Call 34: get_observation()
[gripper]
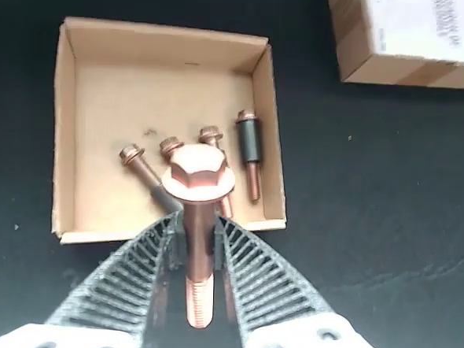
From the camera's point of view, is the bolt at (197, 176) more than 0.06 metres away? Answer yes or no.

Yes.

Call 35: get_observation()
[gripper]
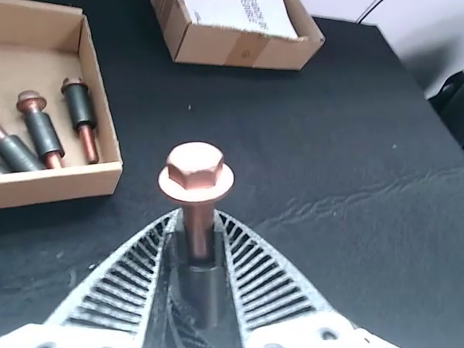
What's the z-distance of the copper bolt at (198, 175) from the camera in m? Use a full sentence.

By my estimate, the copper bolt at (198, 175) is 0.105 metres from the camera.

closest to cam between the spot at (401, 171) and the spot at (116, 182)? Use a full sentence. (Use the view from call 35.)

When the spot at (401, 171) and the spot at (116, 182) are compared by distance to the camera, the closer is the spot at (116, 182).

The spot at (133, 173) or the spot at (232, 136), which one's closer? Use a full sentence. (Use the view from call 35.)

Checking the spot at (232, 136) against the spot at (133, 173), the one with less depth is the spot at (133, 173).

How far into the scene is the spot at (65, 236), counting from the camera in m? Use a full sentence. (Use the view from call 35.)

In camera coordinates, the spot at (65, 236) has a depth of 0.234 metres.

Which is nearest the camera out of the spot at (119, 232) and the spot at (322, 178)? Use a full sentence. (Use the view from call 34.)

Measured from the camera, the closer of the spot at (119, 232) and the spot at (322, 178) is the spot at (119, 232).

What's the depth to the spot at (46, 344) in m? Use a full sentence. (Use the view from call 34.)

Looking through the camera, the spot at (46, 344) is about 0.072 metres away.

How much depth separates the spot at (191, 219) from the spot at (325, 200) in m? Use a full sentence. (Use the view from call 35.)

Depth-wise, the spot at (325, 200) exceeds the spot at (191, 219) by 0.221 metres.

